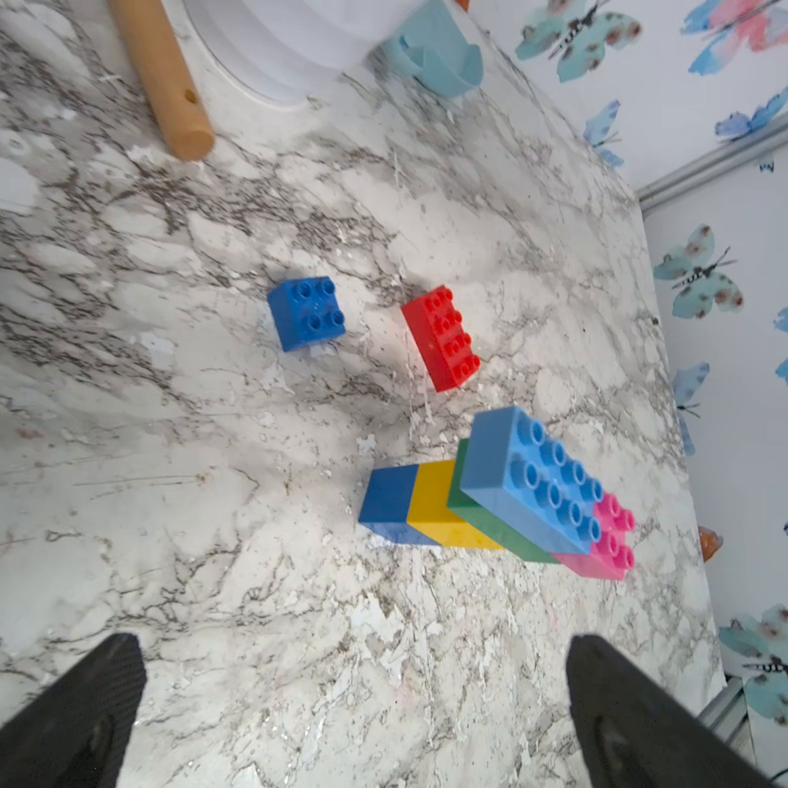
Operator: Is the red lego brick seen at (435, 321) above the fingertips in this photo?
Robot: Yes.
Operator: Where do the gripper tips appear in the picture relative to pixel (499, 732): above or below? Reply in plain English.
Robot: In the picture, the gripper tips are above pixel (499, 732).
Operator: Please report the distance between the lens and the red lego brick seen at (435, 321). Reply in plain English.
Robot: It's about 30.4cm away.
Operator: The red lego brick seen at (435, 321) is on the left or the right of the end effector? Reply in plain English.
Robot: Right for the red lego brick seen at (435, 321).
